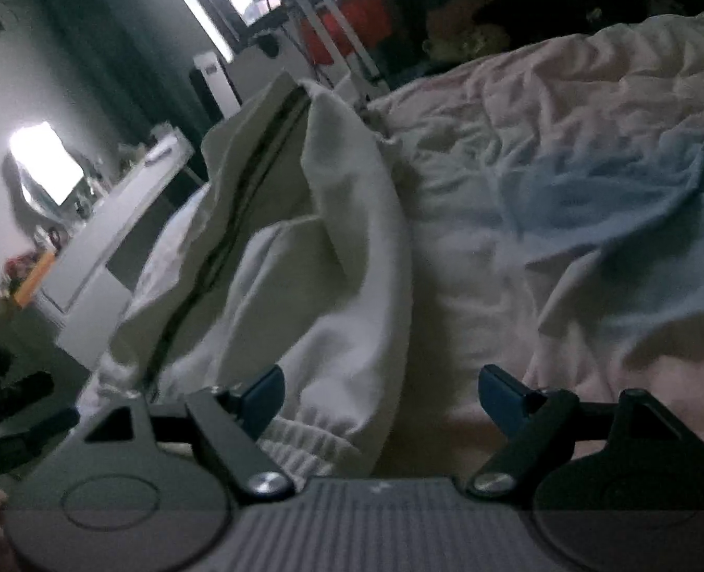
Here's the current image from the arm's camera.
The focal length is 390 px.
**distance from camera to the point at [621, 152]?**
Around 268 millimeters.

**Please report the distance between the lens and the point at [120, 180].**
Around 1634 millimeters.

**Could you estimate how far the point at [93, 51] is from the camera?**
Around 1467 millimeters.

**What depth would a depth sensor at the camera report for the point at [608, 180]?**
Around 256 millimeters.

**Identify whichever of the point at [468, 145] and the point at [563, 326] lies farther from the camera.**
The point at [468, 145].

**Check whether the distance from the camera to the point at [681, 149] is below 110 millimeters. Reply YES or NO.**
NO.

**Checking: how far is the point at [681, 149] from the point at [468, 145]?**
Around 229 millimeters.

